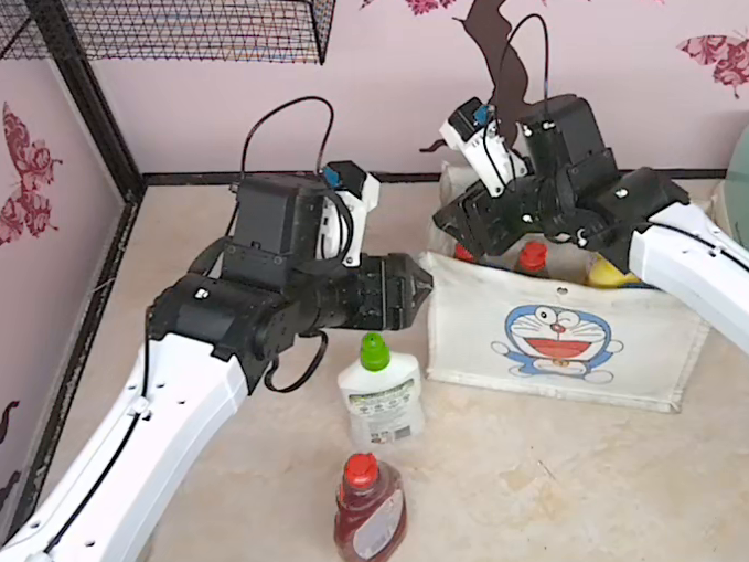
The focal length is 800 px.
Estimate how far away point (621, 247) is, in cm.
64.7
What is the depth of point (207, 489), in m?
0.93
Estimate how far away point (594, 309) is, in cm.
83.4
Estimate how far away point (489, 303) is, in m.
0.86
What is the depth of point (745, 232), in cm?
109.1
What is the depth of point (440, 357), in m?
0.98
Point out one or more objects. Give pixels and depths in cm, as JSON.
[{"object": "dark red soap bottle", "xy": [370, 515], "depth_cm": 77.4}]
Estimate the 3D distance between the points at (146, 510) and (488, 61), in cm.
82.3
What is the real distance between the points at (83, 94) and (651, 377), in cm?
85.0
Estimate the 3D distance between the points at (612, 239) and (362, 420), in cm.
39.4
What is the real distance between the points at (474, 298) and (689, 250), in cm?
30.2
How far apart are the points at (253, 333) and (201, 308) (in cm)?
3.9
